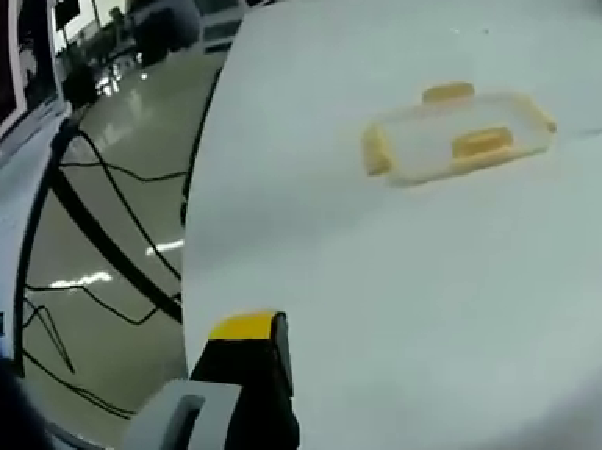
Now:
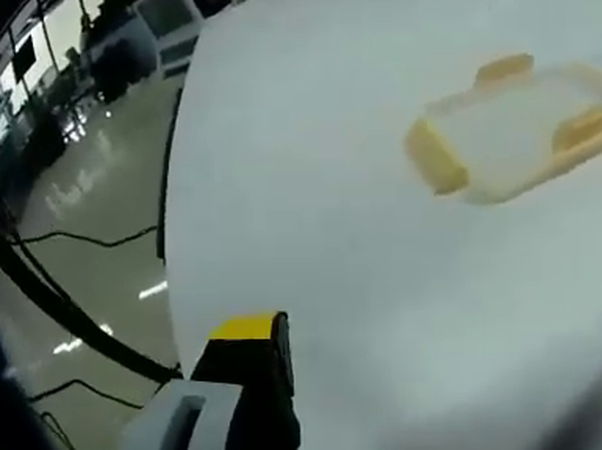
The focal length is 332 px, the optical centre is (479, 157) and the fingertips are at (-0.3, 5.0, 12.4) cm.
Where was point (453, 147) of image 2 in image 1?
[387, 145]
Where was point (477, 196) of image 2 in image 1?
[396, 180]
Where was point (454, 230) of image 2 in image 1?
[369, 198]
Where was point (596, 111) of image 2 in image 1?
[491, 132]
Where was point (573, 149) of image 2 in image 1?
[470, 157]
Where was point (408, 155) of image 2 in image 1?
[360, 146]
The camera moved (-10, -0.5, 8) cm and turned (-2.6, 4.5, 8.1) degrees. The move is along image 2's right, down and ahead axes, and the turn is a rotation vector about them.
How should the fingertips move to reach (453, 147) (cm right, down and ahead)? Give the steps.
In image 1: (387, 145)
Lens distortion: small
With the camera's turn undone = (387, 145) rotated by (2.6, -4.5, -8.1) degrees = (356, 145)
Disparity in x = 356 − 453 = -97 px
Pixels from centre = 356 − 479 = -123 px
Depth = (focal length × move right − pixels from centre × move ahead) / disparity = (332 × (-10) − (-123) × 8) / (-97) = (-3320 − (-984)) / (-97) = -2336 / (-97) = 24.1 cm
Right of the camera = (x − centre x) × depth / focal length = (453 − 479) × 24.1 / 332 = -1.9 cm
Down from the camera = (y − centre y) × depth / focal length = (147 − 157) × 24.1 / 332 = -0.7 cm
Offset = (right, down, depth) − fingertips = (-1.9, -0.7, 24.1) − (-0.3, 5.0, 12.4) = (-1.6, -5.7, 11.7) cm
Would the fingertips close on that exact spot? no
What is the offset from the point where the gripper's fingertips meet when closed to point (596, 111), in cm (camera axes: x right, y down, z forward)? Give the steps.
In image 1: (491, 132)
Lens distortion: small
With the camera's turn undone = (491, 132) rotated by (2.6, -4.5, -8.1) degrees = (460, 117)
Disparity in x = 460 − 596 = -136 px
Pixels from centre = 460 − 479 = -19 px
Depth = (focal length × move right − pixels from centre × move ahead) / disparity = (332 × (-10) − (-19) × 8) / (-136) = (-3320 − (-152)) / (-136) = -3168 / (-136) = 23.3 cm
Right of the camera ≈ 8.6 cm
Down from the camera ≈ -3.3 cm
Offset = (right, down, depth) − fingertips = (8.6, -3.3, 23.3) − (-0.3, 5.0, 12.4) = (8.9, -8.3, 10.9) cm
Would the fingertips close on that exact spot? no
